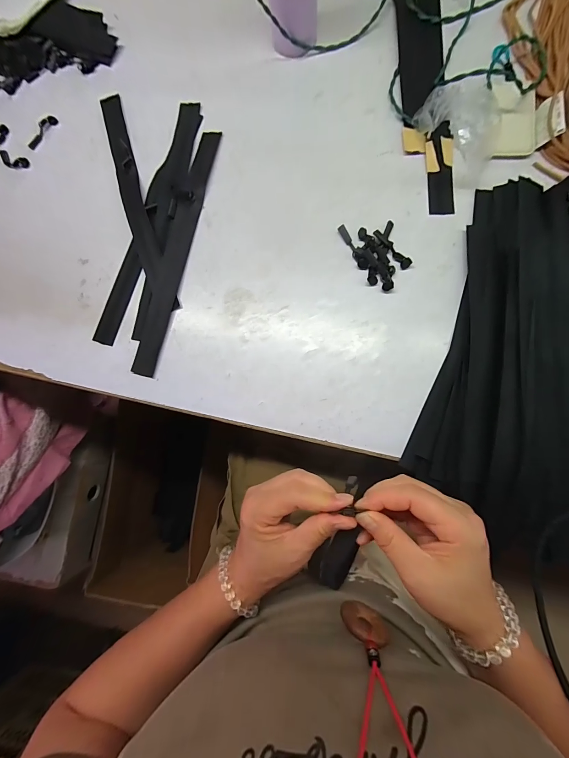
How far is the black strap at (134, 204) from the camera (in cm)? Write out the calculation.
Opposite edges: (106, 97), (155, 283)
Actual size ≈ 27.2 cm
Size in the image = √((155 - 106)² + (283 - 97)²) = 192 px
Focal length ≈ 300 px
Depth = focal length · actual size / size in the image = 300 · 27.2 / 192 = 42.5 cm
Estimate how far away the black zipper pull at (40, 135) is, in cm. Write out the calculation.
Opposite edges: (54, 116), (27, 146)
Actual size ≈ 6.2 cm
Size in the image = √((54 - 27)² + (146 - 116)²) = 40 px
Depth = focal length · actual size / size in the image = 300 · 6.2 / 40 = 46.5 cm
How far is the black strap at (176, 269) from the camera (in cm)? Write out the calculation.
Opposite edges: (208, 132), (142, 376)
Actual size ≈ 33.8 cm
Size in the image = √((208 - 142)² + (376 - 132)²) = 253 px
Depth = focal length · actual size / size in the image = 300 · 33.8 / 253 = 40.1 cm
